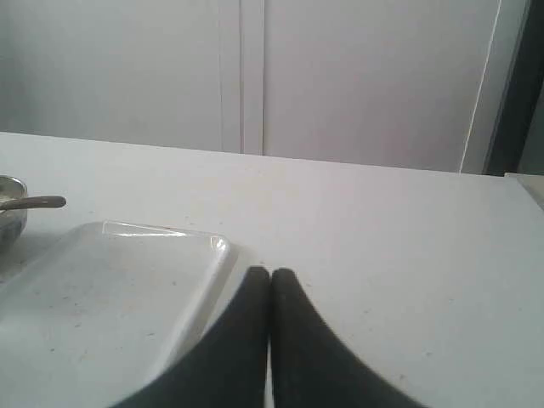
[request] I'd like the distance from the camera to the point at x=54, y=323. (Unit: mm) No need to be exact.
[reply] 354
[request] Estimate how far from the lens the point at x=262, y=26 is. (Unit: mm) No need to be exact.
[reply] 915
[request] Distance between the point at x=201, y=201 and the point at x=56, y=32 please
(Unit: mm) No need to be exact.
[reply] 742
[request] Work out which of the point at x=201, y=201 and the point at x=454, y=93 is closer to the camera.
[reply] point at x=201, y=201
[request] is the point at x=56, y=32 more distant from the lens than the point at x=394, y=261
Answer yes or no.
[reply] yes
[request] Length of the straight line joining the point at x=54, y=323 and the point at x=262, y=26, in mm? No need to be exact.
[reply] 744
